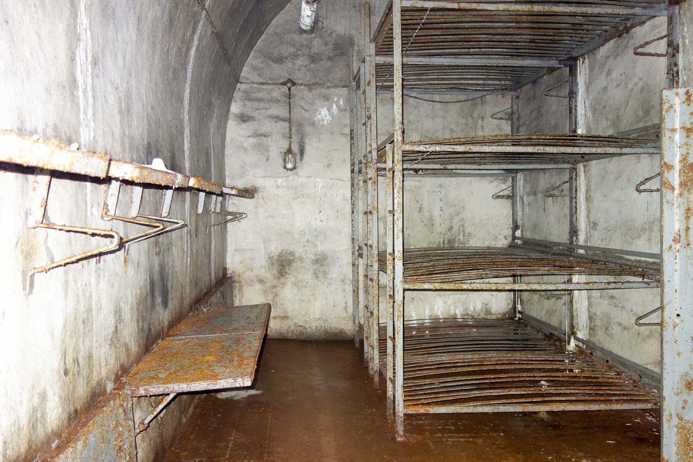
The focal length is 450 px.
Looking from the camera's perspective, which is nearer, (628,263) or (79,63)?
(79,63)

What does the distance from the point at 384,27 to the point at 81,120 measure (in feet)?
8.74

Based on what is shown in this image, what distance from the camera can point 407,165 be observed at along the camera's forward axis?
4.13 metres

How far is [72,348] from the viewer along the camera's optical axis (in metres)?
1.85

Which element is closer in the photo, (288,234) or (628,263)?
(628,263)

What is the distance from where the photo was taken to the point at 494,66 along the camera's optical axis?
4.77 m

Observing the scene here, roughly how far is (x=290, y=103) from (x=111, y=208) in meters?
4.20

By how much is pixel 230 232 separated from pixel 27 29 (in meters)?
4.46

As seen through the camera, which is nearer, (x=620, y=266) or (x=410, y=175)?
(x=620, y=266)

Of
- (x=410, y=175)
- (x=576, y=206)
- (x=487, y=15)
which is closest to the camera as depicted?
(x=487, y=15)

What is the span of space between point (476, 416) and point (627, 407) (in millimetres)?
1134

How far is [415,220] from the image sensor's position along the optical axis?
6.00 metres

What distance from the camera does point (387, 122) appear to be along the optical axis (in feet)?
19.4

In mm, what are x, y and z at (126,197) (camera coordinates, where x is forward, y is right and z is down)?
(2479, -1201, -185)

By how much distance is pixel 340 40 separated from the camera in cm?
591

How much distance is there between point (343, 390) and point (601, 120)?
11.9 ft

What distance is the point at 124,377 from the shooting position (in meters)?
2.35

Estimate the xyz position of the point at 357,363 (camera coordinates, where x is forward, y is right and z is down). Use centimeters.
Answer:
(526, 12, 153)

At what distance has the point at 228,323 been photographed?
3.48m

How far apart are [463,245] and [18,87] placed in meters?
5.34

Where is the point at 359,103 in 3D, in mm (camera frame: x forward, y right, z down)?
(5371, 153, -1515)

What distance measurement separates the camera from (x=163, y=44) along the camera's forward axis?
291cm

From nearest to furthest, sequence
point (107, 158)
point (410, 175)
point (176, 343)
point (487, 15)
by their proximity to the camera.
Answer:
point (107, 158) → point (176, 343) → point (487, 15) → point (410, 175)
